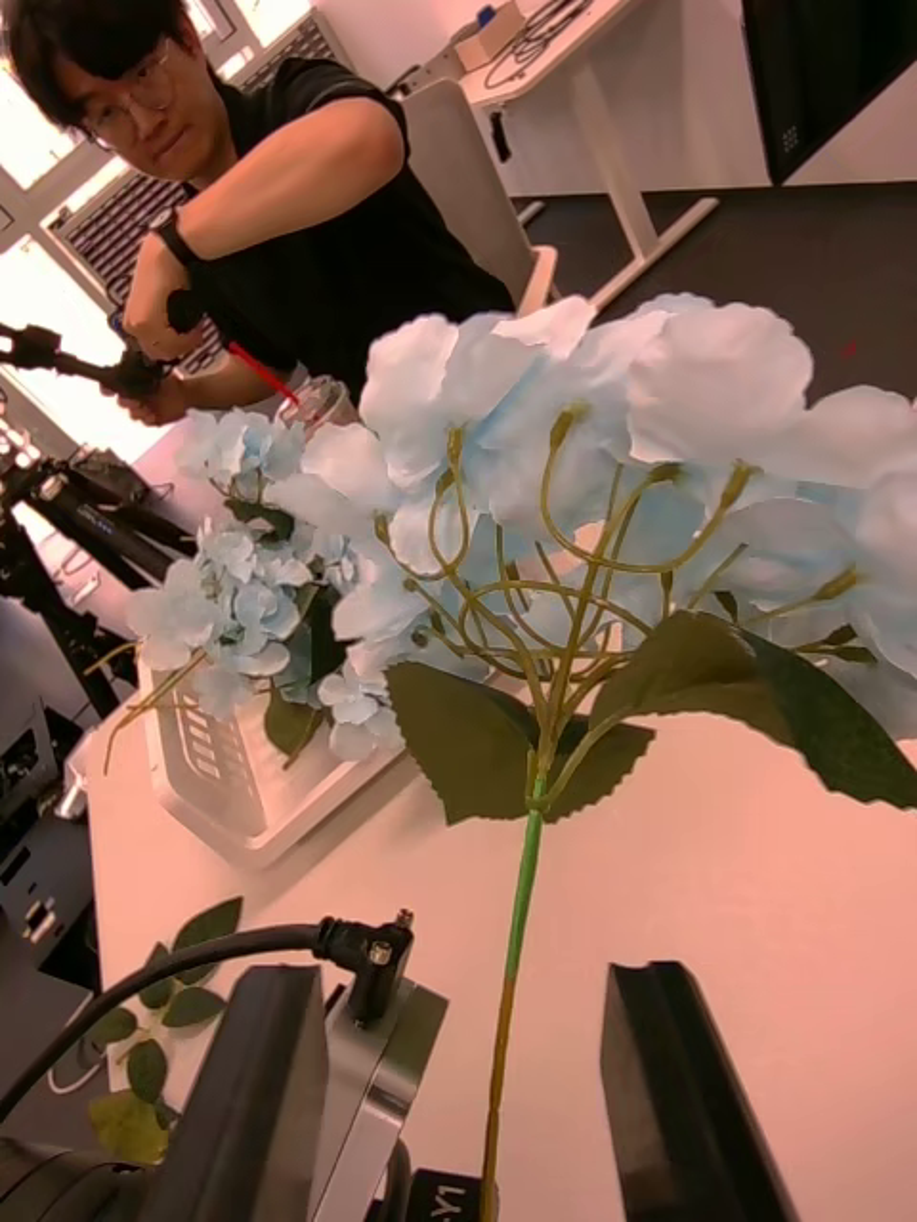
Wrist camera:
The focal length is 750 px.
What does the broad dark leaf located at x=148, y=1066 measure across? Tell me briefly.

Around 31 mm, I'd say.

